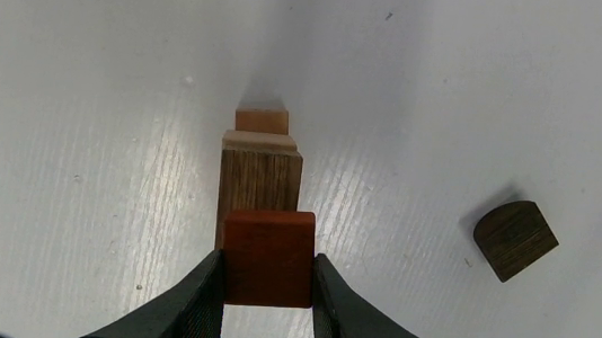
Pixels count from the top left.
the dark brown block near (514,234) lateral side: right
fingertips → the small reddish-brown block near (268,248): 10 mm
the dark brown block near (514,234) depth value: 222 mm
